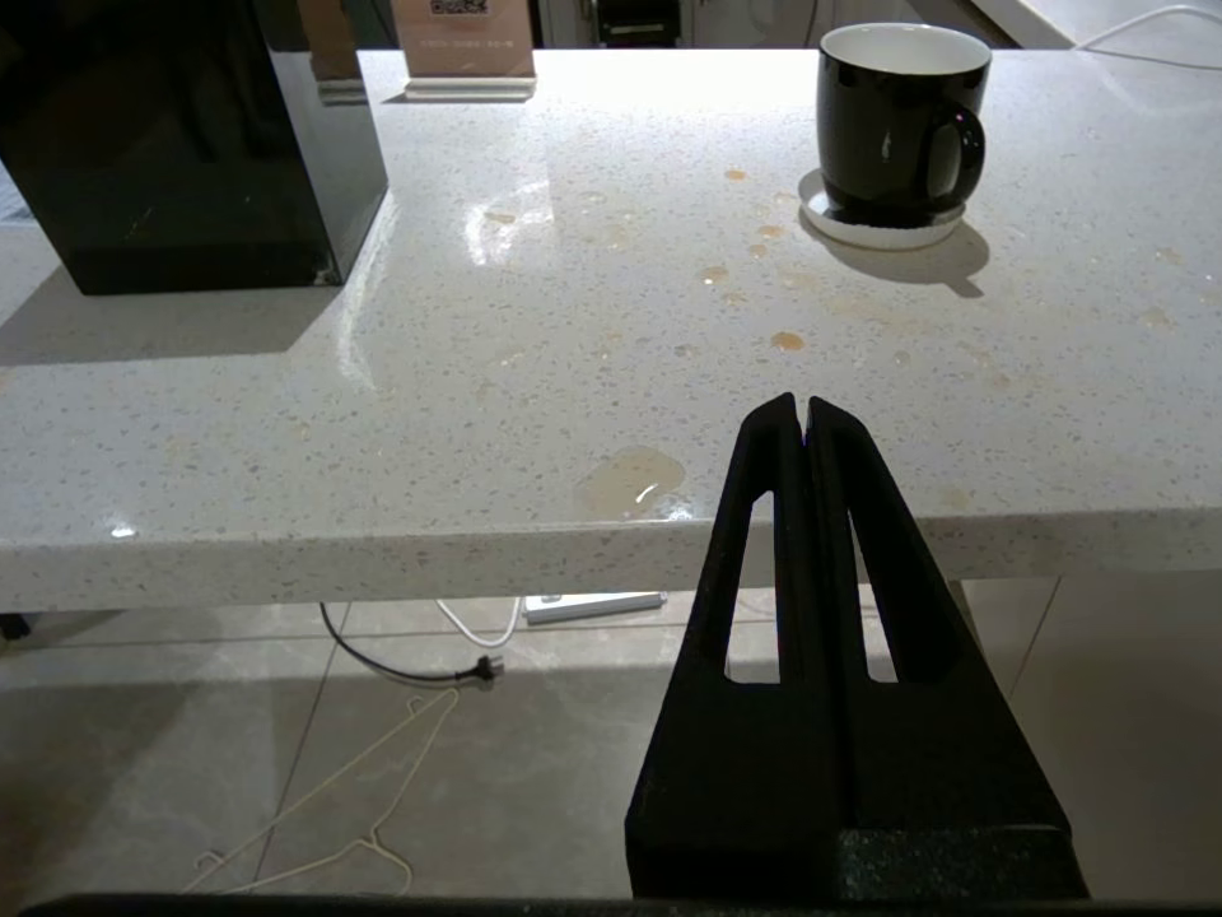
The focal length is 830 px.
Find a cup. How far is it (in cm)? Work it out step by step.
Position in the image: (899, 122)
Edges: (818, 122), (982, 129)
Size in pixels = sqrt((982 - 818)**2 + (129 - 122)**2) = 164 px
Real size ~ 9.0 cm
Distance from the camera = focal length * real size / size in pixels = 830 * 9.0 / 164 = 45.5 cm
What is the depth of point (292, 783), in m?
1.130
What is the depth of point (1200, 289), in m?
0.456
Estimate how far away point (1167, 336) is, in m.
0.421
